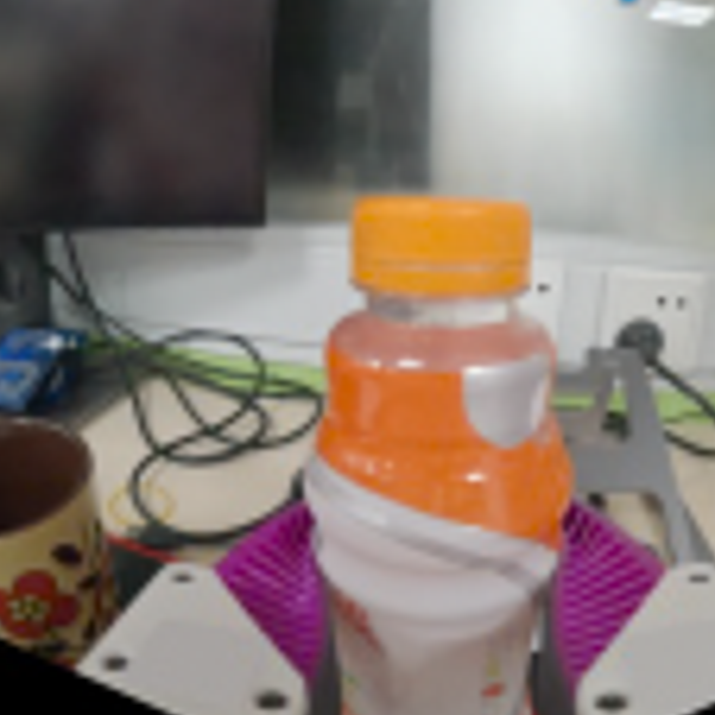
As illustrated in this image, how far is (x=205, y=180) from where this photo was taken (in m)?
0.37

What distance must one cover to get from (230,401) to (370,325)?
14.72 inches

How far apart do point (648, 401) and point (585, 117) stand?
0.22 metres

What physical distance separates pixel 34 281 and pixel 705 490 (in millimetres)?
567

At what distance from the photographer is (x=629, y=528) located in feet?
0.95

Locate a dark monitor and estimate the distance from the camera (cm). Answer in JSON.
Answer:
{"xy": [53, 41], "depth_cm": 32.1}

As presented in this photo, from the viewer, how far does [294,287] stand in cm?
44.4

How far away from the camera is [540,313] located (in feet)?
1.27

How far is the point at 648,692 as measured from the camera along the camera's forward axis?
6.1 centimetres

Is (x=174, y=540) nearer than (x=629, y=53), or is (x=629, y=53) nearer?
(x=174, y=540)

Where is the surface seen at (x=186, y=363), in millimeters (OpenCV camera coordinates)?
(-157, 9, 491)

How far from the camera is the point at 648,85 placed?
1.099 feet

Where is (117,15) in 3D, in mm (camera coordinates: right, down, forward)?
(-187, -236, 318)

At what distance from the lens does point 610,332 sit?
37.7cm

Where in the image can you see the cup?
(3, 534)

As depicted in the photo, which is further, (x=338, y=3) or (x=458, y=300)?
(x=338, y=3)

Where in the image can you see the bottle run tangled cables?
[230,389]

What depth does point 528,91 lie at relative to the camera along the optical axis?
0.36 metres

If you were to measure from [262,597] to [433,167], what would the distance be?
14.43 inches

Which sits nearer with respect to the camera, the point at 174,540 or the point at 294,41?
the point at 174,540
